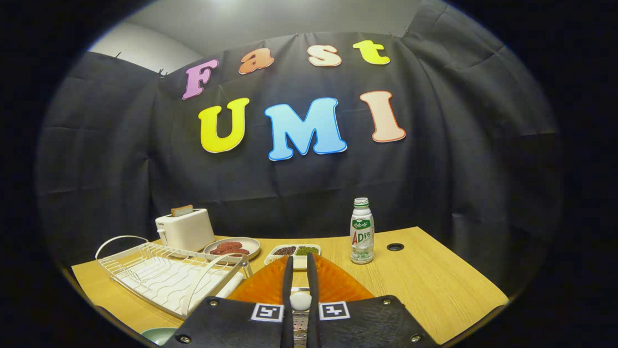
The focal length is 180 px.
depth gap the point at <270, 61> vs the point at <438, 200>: 123 mm.
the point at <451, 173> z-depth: 634 mm.
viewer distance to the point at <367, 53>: 756 mm.
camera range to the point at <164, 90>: 813 mm.
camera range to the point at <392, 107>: 733 mm.
